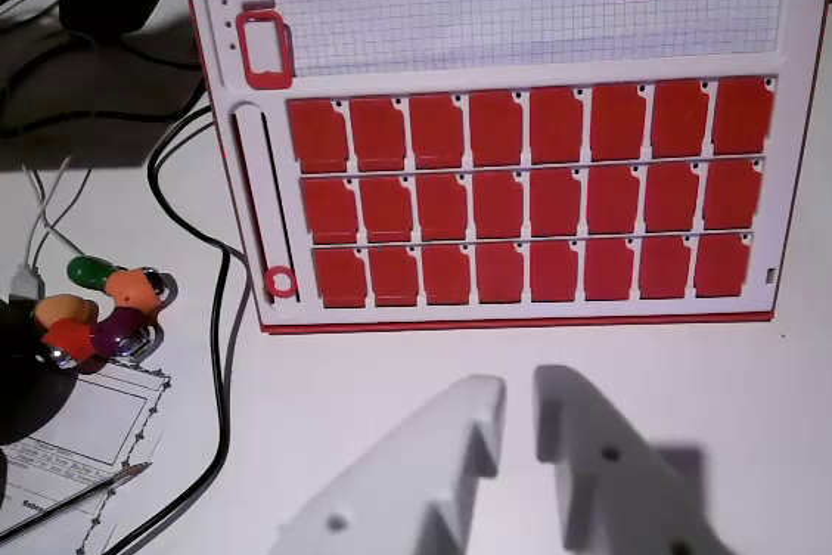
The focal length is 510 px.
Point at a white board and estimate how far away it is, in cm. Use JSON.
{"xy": [791, 166], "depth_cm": 26.9}
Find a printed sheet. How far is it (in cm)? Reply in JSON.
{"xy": [74, 436], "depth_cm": 30.6}
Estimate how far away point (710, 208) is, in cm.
28.0
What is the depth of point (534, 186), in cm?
27.9
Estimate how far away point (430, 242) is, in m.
0.293
